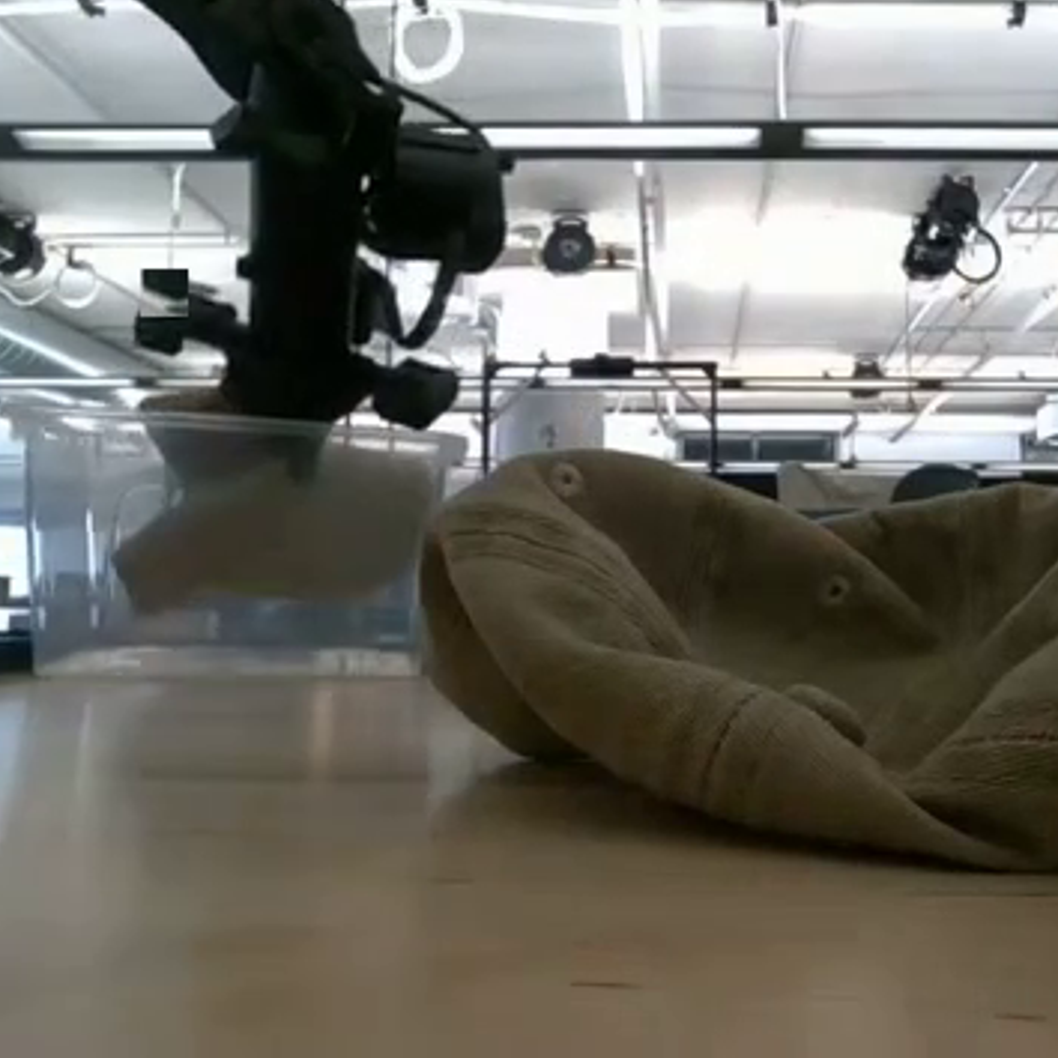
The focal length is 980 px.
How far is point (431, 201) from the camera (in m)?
0.531
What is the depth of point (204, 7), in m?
0.486
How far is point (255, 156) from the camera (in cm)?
49.0
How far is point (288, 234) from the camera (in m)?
0.510
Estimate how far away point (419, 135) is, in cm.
54.8
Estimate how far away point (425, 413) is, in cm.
54.5
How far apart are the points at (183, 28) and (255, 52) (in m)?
0.052
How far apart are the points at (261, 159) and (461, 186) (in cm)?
10.2
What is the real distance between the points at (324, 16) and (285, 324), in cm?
15.8
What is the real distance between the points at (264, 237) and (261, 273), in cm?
2.0
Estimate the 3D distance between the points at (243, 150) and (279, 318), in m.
0.088
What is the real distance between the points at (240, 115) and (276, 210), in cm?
4.7
